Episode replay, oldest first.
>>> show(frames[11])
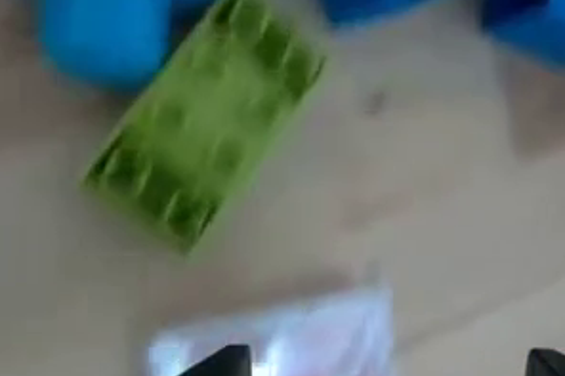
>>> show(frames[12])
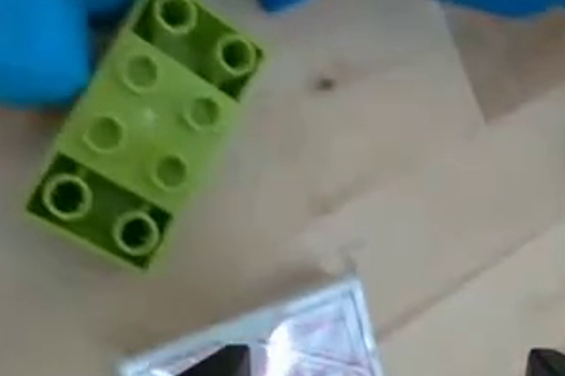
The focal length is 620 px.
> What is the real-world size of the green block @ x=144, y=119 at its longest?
Around 2.4 inches
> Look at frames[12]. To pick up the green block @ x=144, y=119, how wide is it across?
Around 1.2 inches
